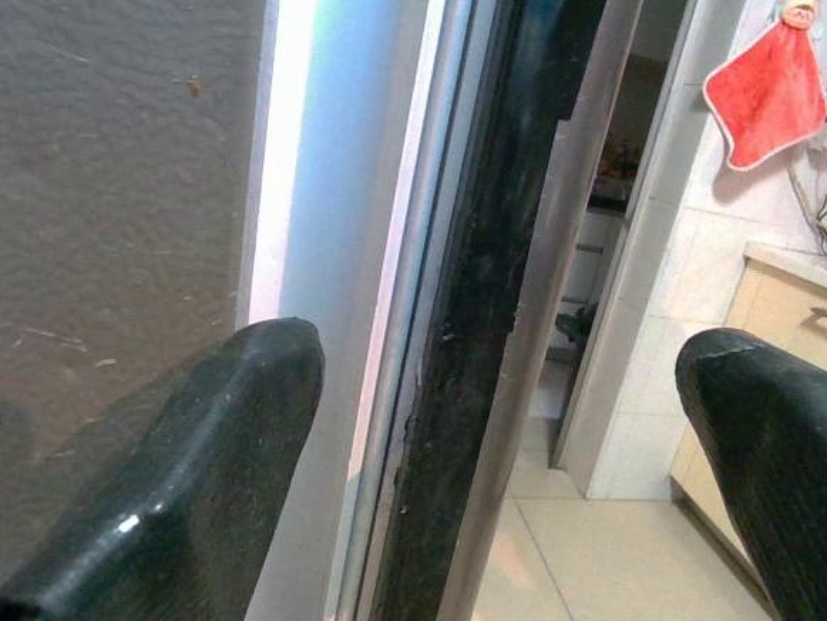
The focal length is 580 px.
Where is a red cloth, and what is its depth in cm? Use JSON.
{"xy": [767, 93], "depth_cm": 109.6}
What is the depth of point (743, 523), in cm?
8.2
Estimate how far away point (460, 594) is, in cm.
14.0
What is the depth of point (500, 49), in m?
0.097
